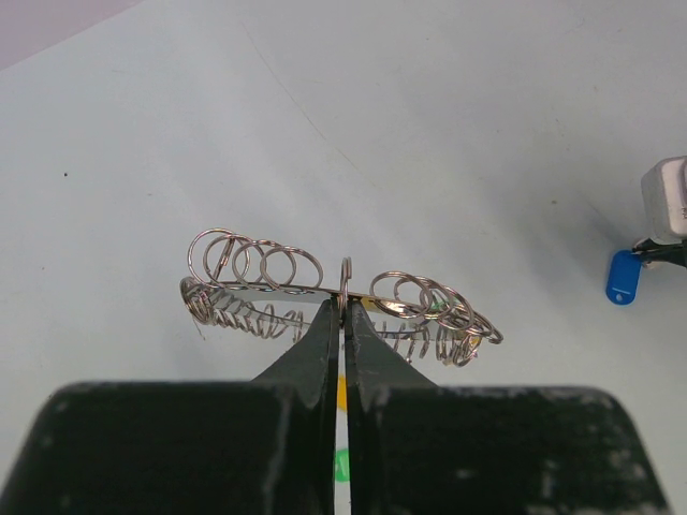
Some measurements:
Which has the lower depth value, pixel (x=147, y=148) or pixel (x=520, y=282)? pixel (x=520, y=282)
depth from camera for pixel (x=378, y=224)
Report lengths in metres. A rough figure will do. approx. 0.39m
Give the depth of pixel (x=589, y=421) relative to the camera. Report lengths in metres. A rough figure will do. approx. 0.03m
